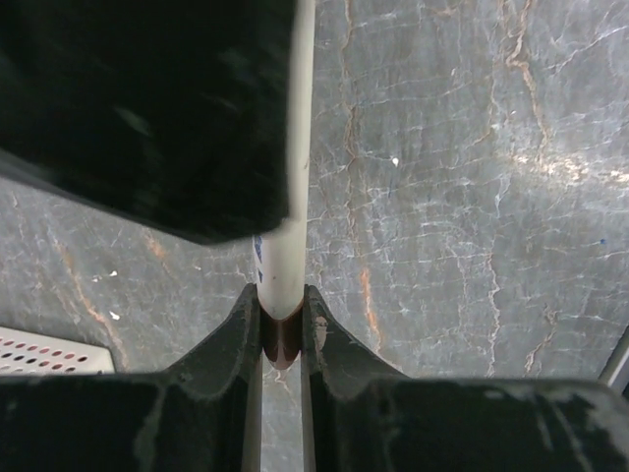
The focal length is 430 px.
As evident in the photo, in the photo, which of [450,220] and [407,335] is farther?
[407,335]

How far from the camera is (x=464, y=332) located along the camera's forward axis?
303 millimetres

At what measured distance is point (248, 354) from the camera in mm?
86

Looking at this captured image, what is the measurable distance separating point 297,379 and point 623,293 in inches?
10.78

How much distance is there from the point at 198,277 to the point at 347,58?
0.200m

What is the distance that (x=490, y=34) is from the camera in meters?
0.228

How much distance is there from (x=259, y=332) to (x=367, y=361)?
27 mm

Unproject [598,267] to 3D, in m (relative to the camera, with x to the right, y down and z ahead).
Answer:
(0.170, 0.019, 0.264)

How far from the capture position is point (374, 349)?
32.7 centimetres

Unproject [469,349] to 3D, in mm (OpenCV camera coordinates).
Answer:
(109, 81, 308)

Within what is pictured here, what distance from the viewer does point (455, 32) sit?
0.231m

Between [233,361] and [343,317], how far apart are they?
0.811 ft

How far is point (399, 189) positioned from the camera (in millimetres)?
273

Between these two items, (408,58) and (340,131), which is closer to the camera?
(408,58)

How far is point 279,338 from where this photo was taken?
111mm

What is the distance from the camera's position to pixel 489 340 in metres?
0.302

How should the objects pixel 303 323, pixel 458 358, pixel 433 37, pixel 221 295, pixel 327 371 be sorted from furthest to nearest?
pixel 221 295, pixel 458 358, pixel 433 37, pixel 303 323, pixel 327 371

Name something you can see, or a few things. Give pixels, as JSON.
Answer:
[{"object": "white pen", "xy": [296, 177]}, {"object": "brown cap", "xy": [282, 338]}]
